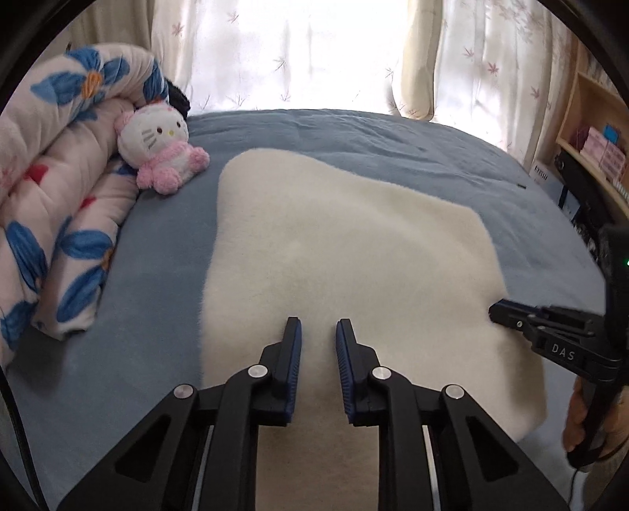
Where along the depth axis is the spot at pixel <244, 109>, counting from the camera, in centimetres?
74.1 cm
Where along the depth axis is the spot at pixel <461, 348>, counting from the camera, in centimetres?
15.4 cm
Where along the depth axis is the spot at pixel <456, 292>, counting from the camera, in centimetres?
18.1 cm
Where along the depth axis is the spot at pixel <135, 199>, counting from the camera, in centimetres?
39.0 cm
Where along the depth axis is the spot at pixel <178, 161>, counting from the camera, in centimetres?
39.1 cm
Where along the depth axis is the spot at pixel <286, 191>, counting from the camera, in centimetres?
19.3 cm
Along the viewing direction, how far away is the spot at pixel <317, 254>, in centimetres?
16.3 cm
